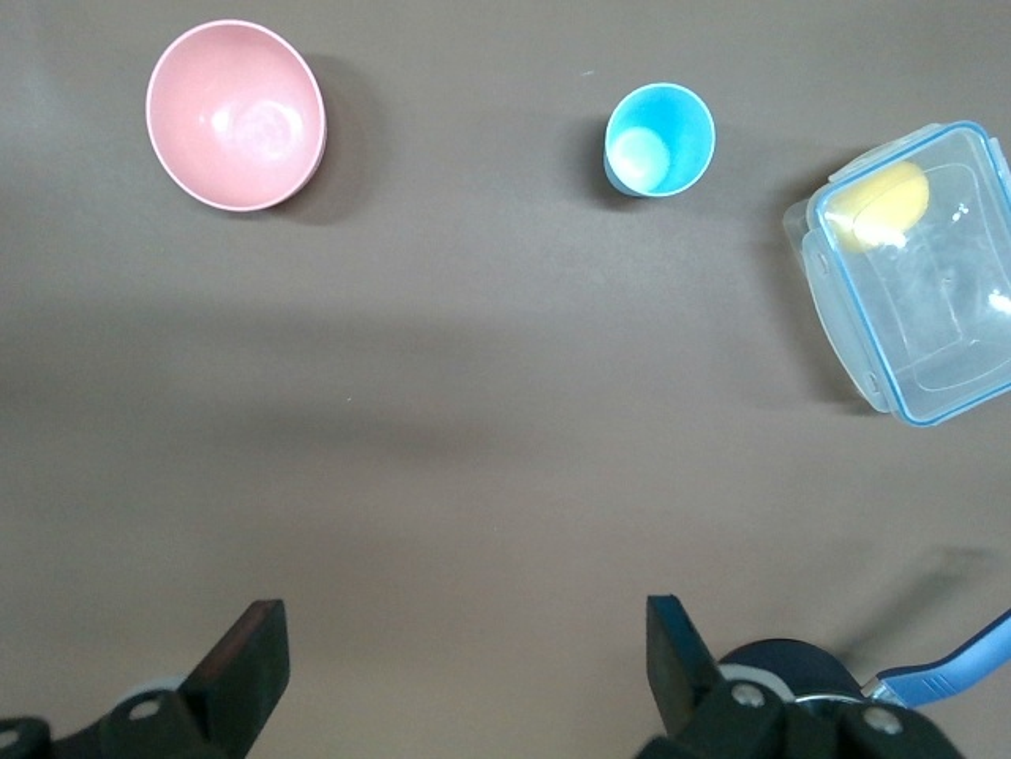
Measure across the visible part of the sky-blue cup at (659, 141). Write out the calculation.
Actual size ≈ 8.6 cm
Edges: (659, 83), (659, 196)
Apparent size = 196 − 83 = 113 px
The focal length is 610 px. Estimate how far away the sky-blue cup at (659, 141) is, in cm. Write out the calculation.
Distance = focal length × actual size / apparent size = 610 × 8.6 / 113 = 46.4 cm
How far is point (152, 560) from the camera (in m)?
0.575
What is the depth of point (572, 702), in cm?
59.8
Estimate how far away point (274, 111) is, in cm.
49.1
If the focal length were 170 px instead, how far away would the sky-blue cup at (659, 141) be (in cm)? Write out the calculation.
Distance = focal length × actual size / apparent size = 170 × 8.6 / 113 = 12.9 cm
